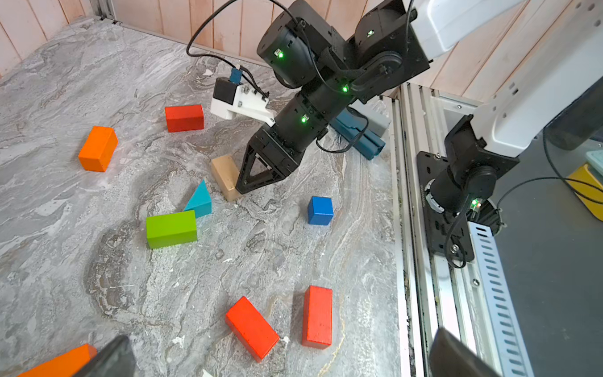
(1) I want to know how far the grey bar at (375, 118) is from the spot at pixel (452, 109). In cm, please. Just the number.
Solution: 23.6
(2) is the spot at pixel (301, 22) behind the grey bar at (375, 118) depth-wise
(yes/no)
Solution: no
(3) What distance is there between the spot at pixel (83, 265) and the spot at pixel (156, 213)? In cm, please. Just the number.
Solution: 9.9
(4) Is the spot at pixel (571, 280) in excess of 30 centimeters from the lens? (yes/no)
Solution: yes
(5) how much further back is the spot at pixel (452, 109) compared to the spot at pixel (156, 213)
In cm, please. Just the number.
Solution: 29.6
